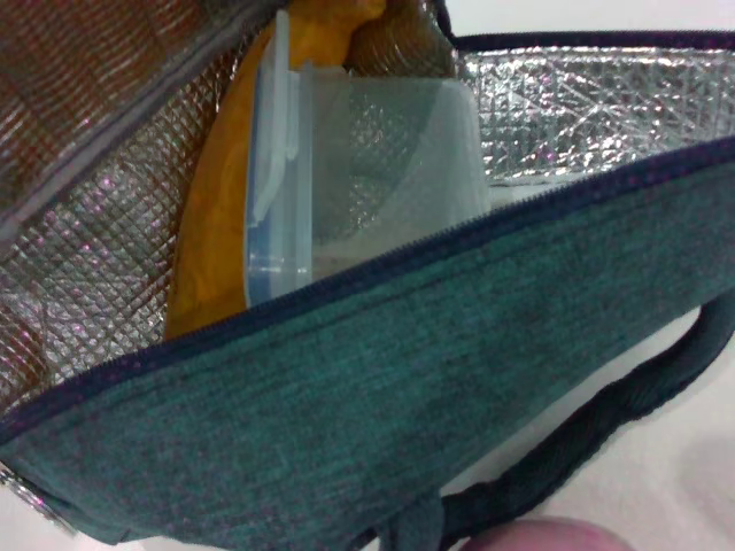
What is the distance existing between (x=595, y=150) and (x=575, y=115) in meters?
0.01

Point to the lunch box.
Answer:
(345, 173)

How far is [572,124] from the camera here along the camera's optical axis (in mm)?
224

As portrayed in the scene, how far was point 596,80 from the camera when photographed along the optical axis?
22.1 cm

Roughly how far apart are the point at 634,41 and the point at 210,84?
0.499 feet

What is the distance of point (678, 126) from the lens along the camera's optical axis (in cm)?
22.0

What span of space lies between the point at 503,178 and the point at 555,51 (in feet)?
0.14

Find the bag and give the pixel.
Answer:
(401, 380)

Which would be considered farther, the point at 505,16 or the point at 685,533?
the point at 505,16

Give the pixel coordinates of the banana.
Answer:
(217, 230)

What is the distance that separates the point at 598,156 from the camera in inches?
8.88

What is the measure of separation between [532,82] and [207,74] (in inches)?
4.84

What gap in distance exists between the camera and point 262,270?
17.2 cm

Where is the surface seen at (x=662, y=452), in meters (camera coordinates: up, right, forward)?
(-0.066, 0.109, 0.268)

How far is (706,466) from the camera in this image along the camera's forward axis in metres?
0.26

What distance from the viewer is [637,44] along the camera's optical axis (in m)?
0.22

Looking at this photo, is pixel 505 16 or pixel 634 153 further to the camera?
pixel 505 16

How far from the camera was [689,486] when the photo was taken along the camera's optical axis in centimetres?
26.1

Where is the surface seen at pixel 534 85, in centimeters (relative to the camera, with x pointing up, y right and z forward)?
(6.2, 5.1, 22.3)
